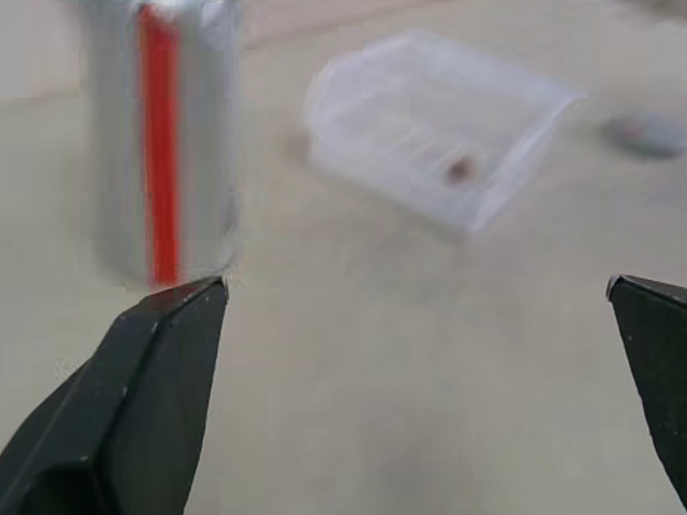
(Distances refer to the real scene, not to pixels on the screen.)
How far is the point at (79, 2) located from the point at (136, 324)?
around 12.2 centimetres
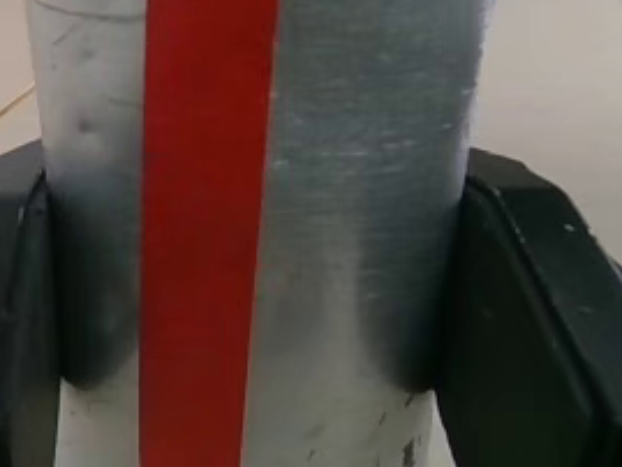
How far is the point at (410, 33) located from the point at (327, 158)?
around 1.1 centimetres
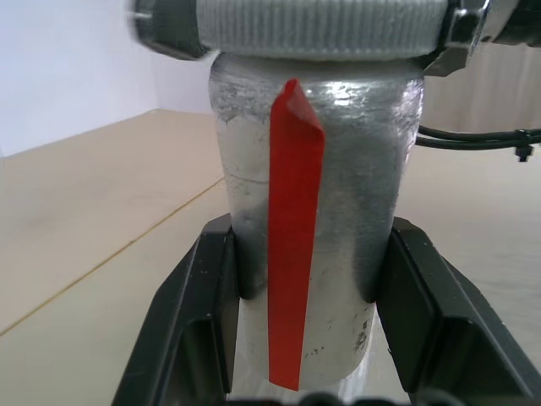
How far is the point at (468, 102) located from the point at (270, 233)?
around 95.5 centimetres
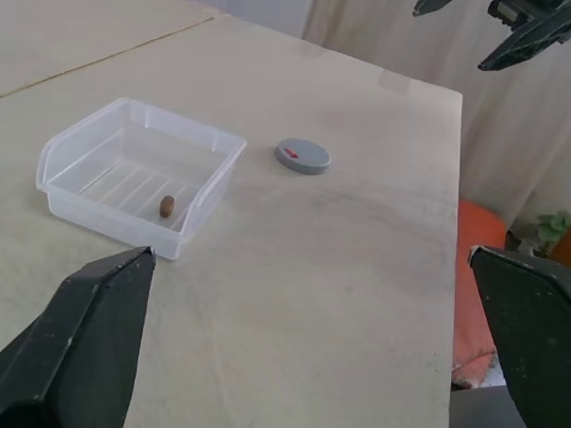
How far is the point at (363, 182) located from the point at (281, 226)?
around 11.7 centimetres
